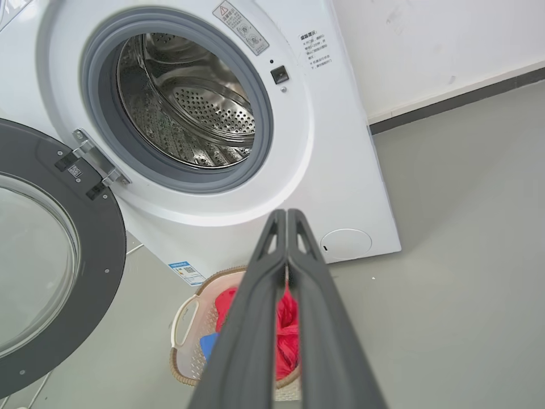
Can you see whether pixel (138,116) or pixel (270,139) is farther from the camera?
A: pixel (138,116) B: pixel (270,139)
-> A: pixel (138,116)
Is pixel (32,175) less than 30 cm from the camera?
A: Yes B: No
-> B: No
What is the distance between pixel (32,175) and pixel (504,384), measured point to point?
A: 171.1 cm B: 83.7 cm C: 119.7 cm D: 58.5 cm
-> B: 83.7 cm
I want the depth gap: how far behind pixel (504,384) is pixel (525,121)?
A: 35.3 cm B: 13.3 cm C: 21.7 cm
-> A: 35.3 cm
